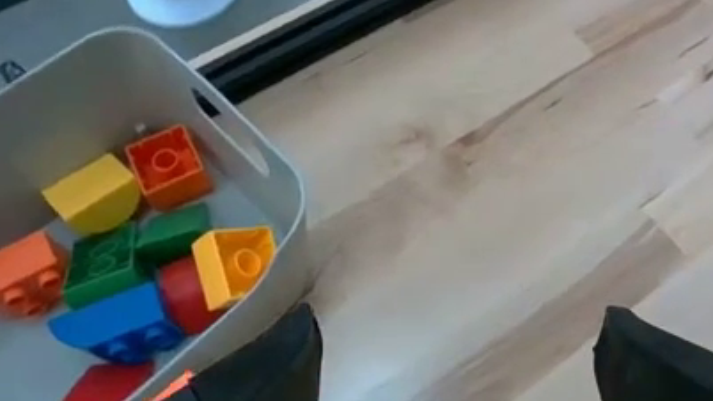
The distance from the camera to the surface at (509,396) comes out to 26.3 centimetres.
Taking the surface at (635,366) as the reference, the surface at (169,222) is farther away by 20.8 centimetres.
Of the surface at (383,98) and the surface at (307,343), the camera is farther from the surface at (383,98).
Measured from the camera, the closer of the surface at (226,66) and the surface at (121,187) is the surface at (121,187).
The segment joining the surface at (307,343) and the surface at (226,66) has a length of 27.9 centimetres.
